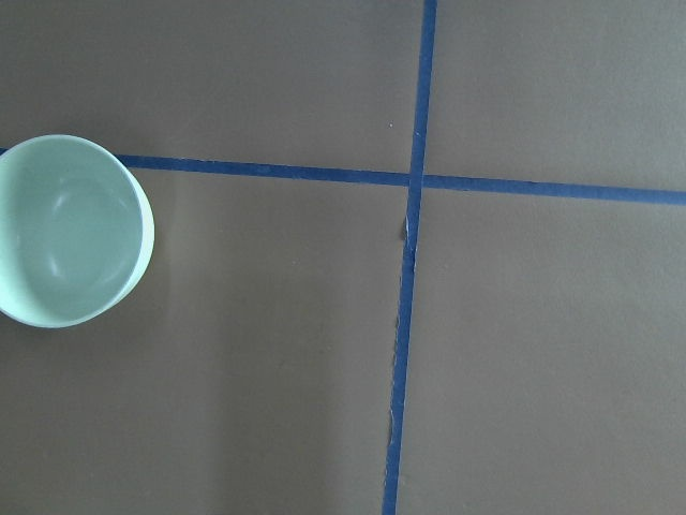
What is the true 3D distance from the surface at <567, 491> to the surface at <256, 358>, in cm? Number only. 25.6
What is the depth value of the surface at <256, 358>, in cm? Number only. 39.1
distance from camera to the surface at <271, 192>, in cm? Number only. 39.3
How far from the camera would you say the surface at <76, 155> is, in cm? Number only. 36.5
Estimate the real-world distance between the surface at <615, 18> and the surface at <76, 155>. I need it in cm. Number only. 41.8
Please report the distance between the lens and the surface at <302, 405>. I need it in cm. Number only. 38.8
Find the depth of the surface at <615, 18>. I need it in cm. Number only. 37.5
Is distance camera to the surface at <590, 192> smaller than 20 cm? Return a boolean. false
